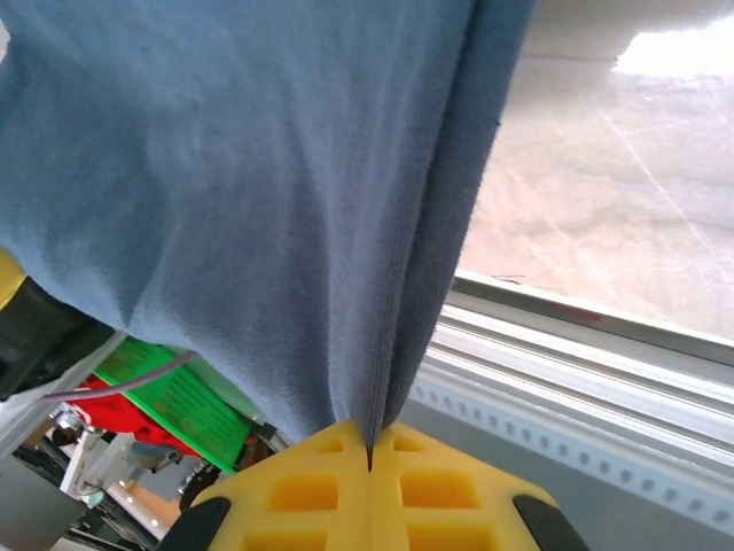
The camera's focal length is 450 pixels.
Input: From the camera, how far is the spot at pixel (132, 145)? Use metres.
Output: 0.177 m
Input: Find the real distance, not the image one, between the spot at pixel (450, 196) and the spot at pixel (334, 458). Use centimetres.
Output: 5.7 cm
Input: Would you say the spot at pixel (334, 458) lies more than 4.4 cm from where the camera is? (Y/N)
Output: Y
